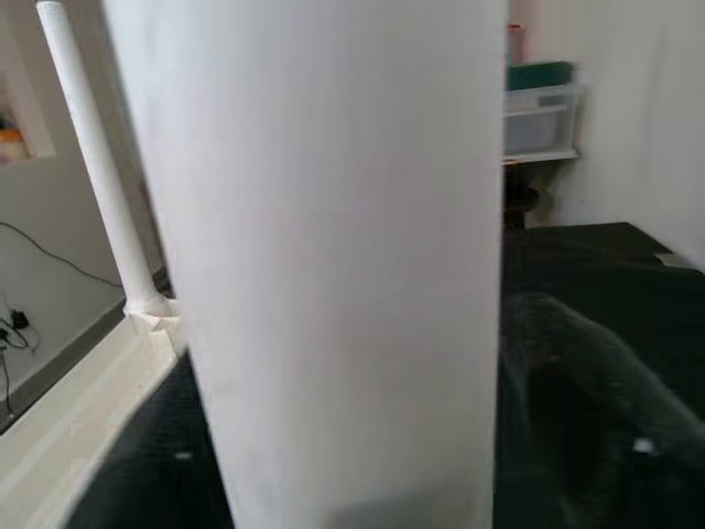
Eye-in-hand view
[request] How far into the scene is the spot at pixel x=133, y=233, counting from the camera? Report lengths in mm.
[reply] 541 mm
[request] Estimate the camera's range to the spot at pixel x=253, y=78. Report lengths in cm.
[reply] 6.1 cm
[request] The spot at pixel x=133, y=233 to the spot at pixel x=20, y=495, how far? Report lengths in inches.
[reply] 11.2 in
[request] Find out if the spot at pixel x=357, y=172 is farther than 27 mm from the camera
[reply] yes
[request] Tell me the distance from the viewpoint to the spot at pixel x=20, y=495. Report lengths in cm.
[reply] 36.3 cm
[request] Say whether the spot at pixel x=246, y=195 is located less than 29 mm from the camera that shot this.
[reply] no
